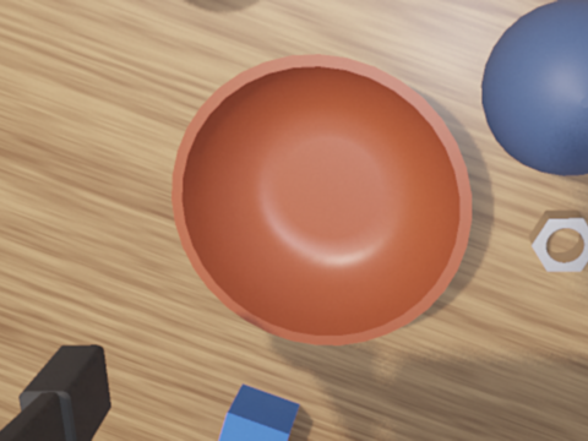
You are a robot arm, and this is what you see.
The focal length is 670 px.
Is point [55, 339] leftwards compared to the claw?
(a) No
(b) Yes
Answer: (b)
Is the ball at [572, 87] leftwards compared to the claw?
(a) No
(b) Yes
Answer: (a)
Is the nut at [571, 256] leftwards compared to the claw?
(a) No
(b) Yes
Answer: (a)
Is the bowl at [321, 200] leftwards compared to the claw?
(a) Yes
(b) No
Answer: (a)
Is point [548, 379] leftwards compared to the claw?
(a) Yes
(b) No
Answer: (b)
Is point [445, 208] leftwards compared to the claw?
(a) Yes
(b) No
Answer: (b)
